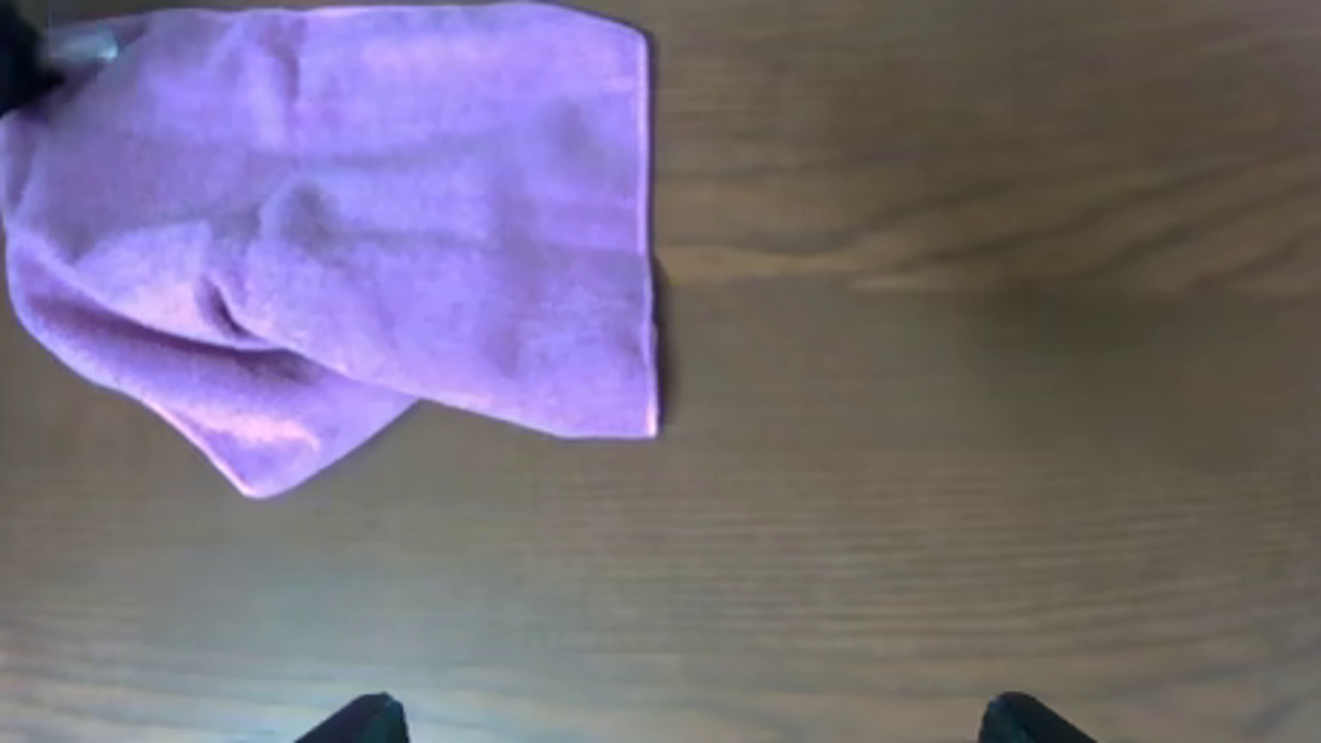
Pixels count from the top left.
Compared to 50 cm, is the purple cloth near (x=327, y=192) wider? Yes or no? no
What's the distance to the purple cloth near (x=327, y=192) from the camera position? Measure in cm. 35.5 cm
